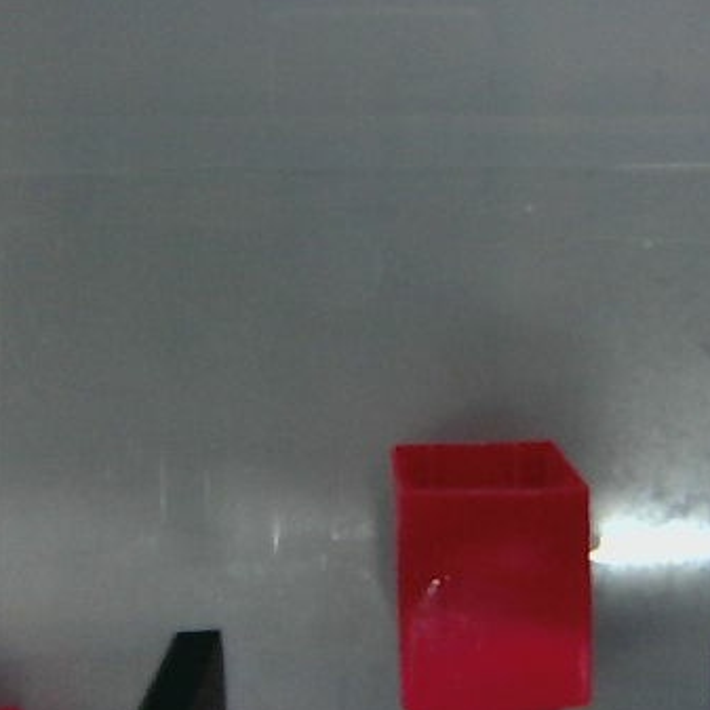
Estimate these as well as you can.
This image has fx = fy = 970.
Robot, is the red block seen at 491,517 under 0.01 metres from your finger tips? No
